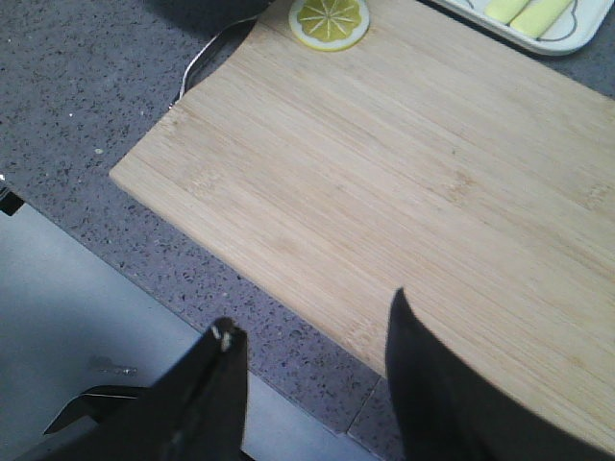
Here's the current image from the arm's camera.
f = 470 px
What's the straight-line gap from fingertip to the white tray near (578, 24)? A rough figure will do. Answer in a sentence. That's about 0.37 meters.
